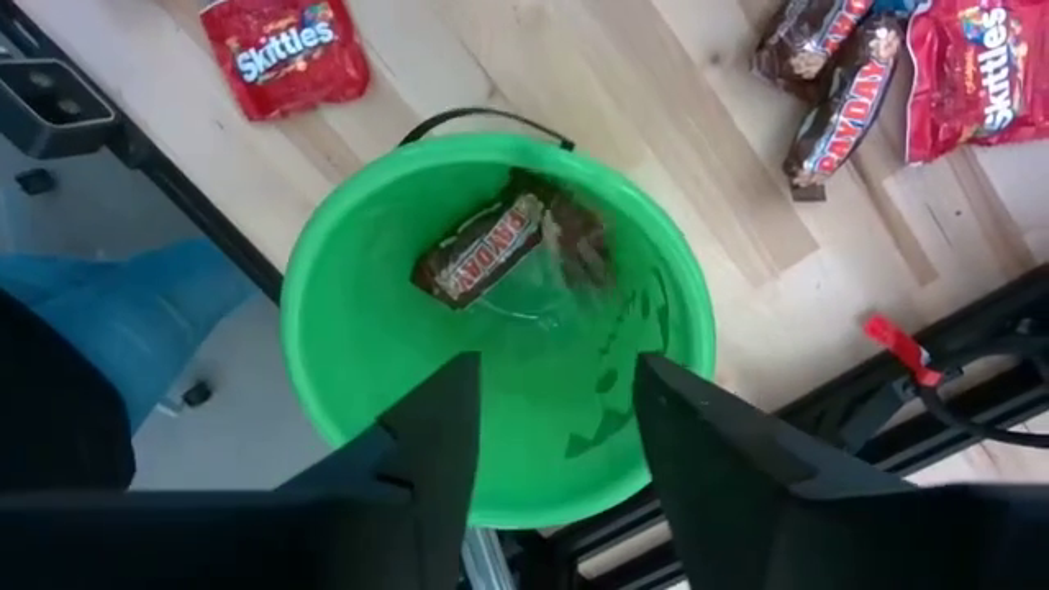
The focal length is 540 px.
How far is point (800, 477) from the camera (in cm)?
6.1
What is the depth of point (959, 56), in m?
0.26
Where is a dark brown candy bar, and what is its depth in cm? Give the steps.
Location: (836, 125)
Opposite edges: (827, 99), (871, 123)
Size in the image = sqrt((871 - 827)^2 + (123 - 99)^2) = 50 px
True size ≈ 2.4 cm
Distance from the camera = focal length * true size / size in the image = 540 * 2.4 / 50 = 25.9 cm
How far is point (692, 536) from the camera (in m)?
0.08
